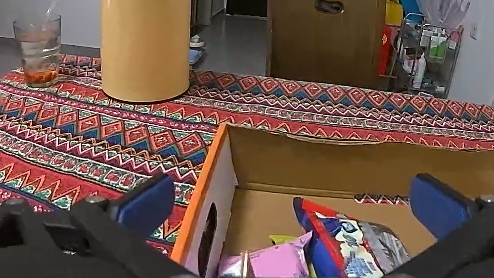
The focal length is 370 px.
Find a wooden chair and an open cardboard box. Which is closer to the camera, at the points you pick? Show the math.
Wooden chair: at (324, 32), depth ≈ 113.0 cm
Open cardboard box: at (364, 161), depth ≈ 34.2 cm
Depths: 34.2 < 113.0
Closer: open cardboard box
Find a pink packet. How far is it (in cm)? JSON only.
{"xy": [280, 260], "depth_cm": 22.1}
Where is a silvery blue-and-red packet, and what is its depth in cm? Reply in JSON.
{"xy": [359, 246], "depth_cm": 24.2}
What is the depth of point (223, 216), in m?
0.28
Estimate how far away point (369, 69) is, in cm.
119.8
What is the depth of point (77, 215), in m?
0.08
